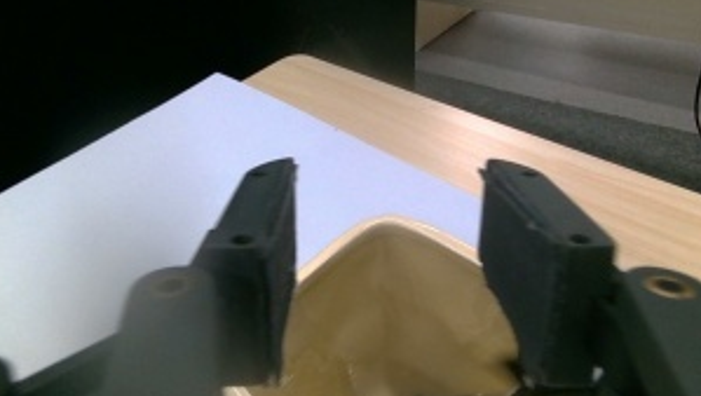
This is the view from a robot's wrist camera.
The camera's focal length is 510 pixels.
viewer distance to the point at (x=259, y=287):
7.6 centimeters
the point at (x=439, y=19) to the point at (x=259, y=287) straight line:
193.6 centimeters
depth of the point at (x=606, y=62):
157.9 centimeters
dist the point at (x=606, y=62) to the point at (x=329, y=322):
168.1 centimeters
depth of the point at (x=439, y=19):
185.7 centimeters
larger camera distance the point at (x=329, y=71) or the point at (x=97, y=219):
the point at (x=329, y=71)
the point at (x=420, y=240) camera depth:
17.2 centimeters
